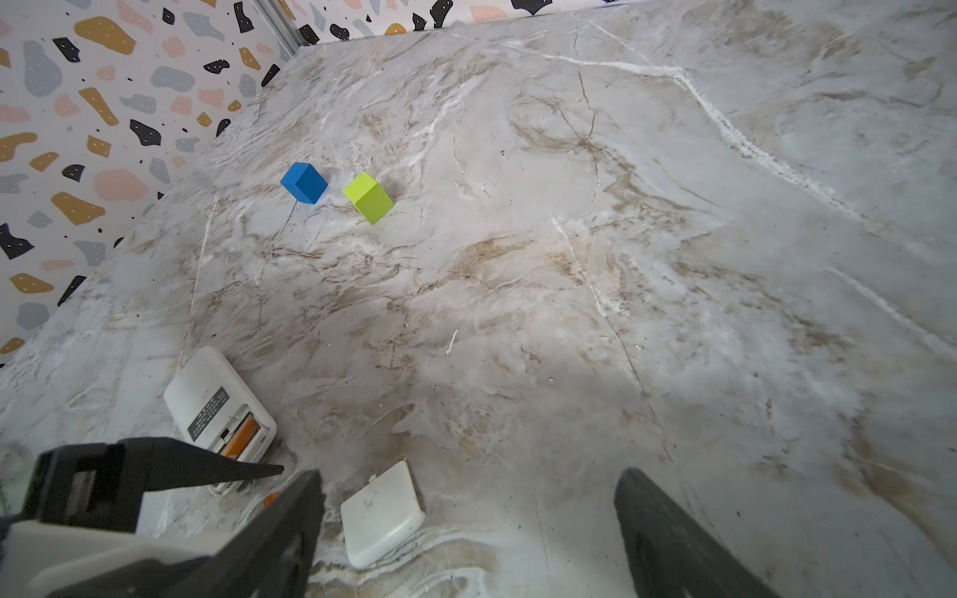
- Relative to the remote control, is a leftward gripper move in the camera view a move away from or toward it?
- toward
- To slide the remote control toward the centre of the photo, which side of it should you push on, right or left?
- left
